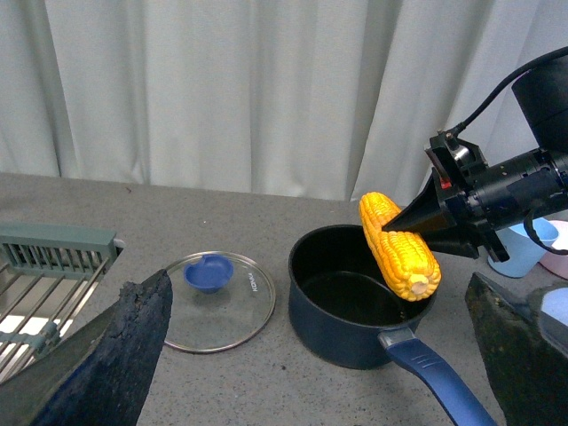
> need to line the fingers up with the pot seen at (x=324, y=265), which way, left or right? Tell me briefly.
Looks like right.
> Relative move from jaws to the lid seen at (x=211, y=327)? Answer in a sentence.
It's 9.8cm left, 26.8cm down and 23.1cm forward.
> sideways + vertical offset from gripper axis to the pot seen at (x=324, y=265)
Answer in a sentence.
The alignment correction needed for the pot seen at (x=324, y=265) in the gripper frame is 4.9cm right and 24.6cm down.
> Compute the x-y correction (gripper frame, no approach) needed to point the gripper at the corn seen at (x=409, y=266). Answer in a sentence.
It's 10.0cm right and 12.4cm down in the gripper's frame.
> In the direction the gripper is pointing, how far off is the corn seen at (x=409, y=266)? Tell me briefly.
16.7cm forward.
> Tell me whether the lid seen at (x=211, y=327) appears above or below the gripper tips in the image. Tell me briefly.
The lid seen at (x=211, y=327) appears below the gripper tips in the image.
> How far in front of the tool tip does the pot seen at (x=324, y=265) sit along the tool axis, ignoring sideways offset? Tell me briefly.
About 32.7cm, forward only.
